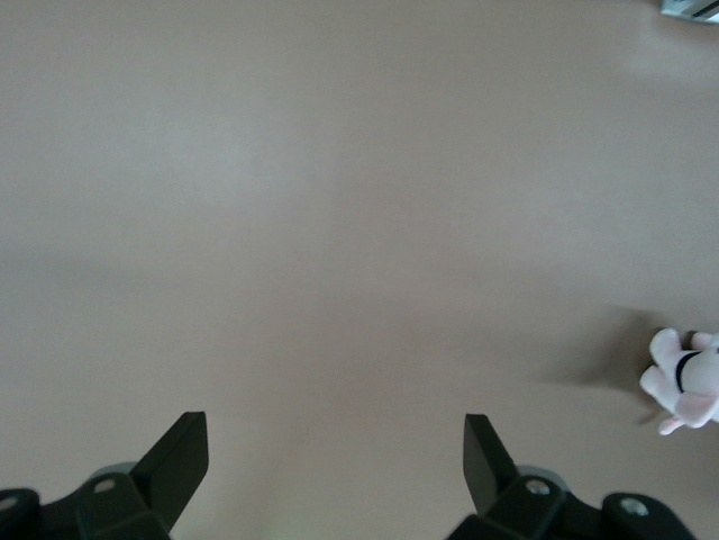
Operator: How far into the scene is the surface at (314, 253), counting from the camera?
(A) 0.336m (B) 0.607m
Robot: B
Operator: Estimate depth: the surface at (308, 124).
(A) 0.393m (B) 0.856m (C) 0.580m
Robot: C
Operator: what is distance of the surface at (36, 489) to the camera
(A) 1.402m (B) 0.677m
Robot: B
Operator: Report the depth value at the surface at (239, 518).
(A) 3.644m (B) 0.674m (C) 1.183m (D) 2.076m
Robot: B
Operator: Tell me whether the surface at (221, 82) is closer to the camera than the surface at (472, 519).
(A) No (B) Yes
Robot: A
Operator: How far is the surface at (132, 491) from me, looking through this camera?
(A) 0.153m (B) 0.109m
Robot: B
